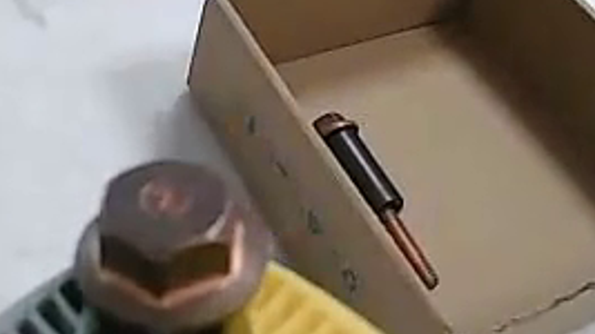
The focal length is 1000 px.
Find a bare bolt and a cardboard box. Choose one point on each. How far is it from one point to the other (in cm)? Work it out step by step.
Bare bolt: at (172, 257), depth ≈ 10.9 cm
Cardboard box: at (564, 181), depth ≈ 39.9 cm
Difference across the image ≈ 14.2 cm
Depth difference = 39.9 - 10.9 = 29.0 cm
Distance = √(difference across the image² + depth difference²) = √(14.2² + 29.0²) = 32.3 cm
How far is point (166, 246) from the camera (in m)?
0.110
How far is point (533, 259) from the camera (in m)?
0.369
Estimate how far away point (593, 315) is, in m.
0.342
